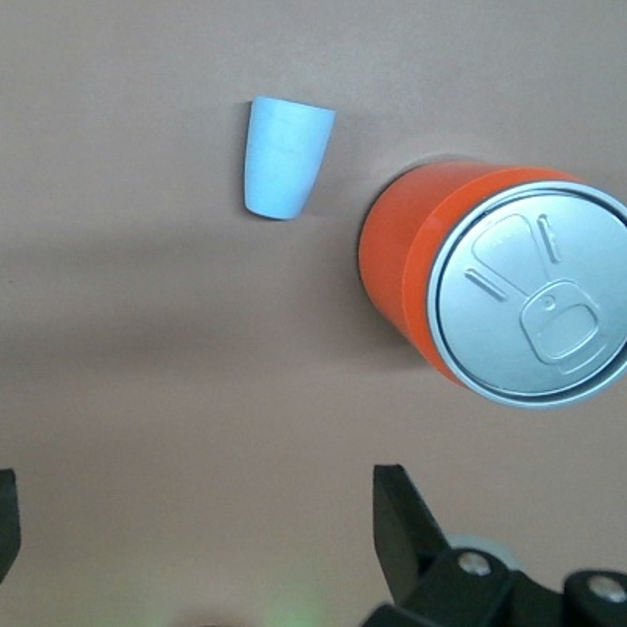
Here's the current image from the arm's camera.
If the light-blue cup at [289, 131] tows the can at [518, 275] behind it, which way is the pair heading in the image, left or right? Format: JSON
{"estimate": "left"}
If y counts upward from the bottom of the image, does min(y of the can at [518, 275], y of the light-blue cup at [289, 131]) equal the y of the can at [518, 275]? Format: JSON
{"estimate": "yes"}
As a shutter curtain closes across the frame starting from the right, which is hidden last, the can at [518, 275] or the light-blue cup at [289, 131]? Format: JSON
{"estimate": "the light-blue cup"}
